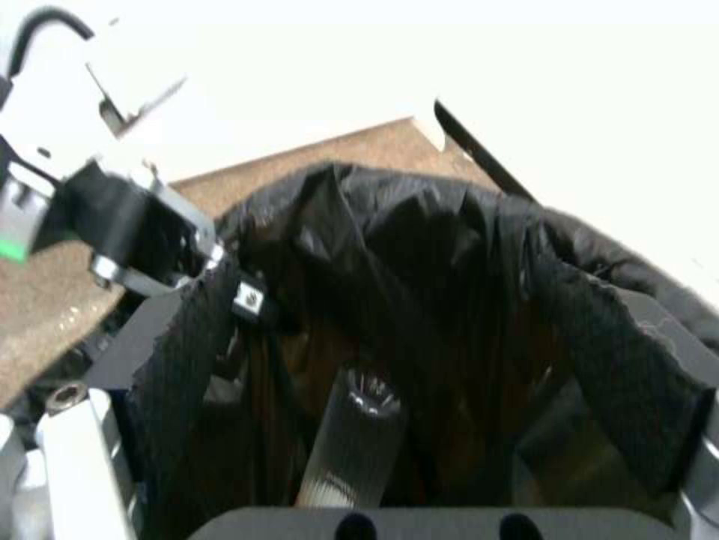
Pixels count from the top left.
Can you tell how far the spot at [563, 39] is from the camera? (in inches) 39 inches.
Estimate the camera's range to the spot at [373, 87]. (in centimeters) 101 centimeters.
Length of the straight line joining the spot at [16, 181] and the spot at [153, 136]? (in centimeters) 60 centimeters.
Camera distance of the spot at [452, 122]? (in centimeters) 127 centimeters.
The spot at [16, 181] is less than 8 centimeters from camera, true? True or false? False.
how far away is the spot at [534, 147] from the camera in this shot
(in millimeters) 1103 millimeters.
